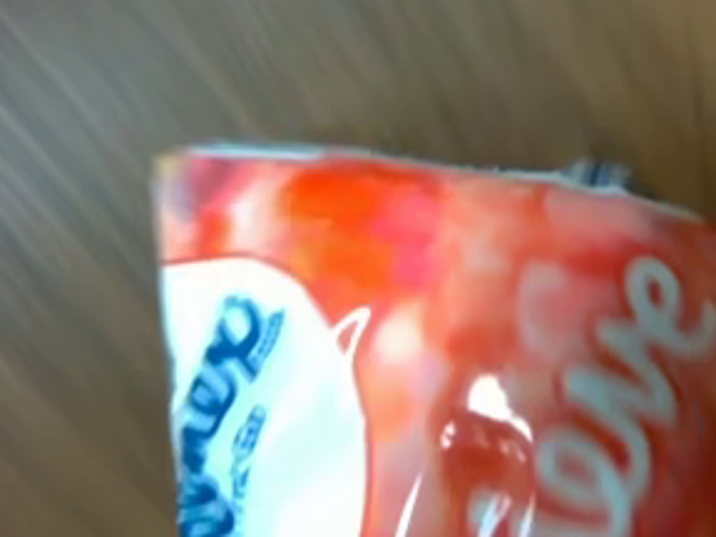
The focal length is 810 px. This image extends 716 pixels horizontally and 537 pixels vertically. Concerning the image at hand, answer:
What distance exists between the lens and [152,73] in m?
0.096

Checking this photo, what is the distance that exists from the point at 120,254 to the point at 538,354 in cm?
6.5

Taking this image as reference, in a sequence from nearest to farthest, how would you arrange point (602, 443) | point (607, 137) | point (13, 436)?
point (602, 443), point (607, 137), point (13, 436)

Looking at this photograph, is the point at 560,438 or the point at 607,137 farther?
the point at 607,137

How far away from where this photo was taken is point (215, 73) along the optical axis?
93mm

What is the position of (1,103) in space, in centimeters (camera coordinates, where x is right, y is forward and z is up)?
(-4.0, 10.3, 1.9)

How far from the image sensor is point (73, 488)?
0.393ft

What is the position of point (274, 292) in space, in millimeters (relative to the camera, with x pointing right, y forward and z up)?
(-6, 63, -2)

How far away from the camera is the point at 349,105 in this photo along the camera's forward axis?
0.089 m

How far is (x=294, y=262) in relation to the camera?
0.206ft

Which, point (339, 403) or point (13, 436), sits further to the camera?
point (13, 436)

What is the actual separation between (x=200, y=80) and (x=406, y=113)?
2.3cm

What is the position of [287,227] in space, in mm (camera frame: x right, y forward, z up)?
(-5, 64, 3)

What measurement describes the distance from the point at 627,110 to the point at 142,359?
0.067 metres

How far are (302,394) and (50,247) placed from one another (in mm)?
59

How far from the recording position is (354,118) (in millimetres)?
90

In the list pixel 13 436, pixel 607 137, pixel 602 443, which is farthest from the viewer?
pixel 13 436

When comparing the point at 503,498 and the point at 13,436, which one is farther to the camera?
the point at 13,436

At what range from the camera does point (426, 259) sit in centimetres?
5.8

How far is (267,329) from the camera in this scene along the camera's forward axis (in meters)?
0.063

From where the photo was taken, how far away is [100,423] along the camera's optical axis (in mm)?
115

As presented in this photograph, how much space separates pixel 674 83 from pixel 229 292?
0.048m
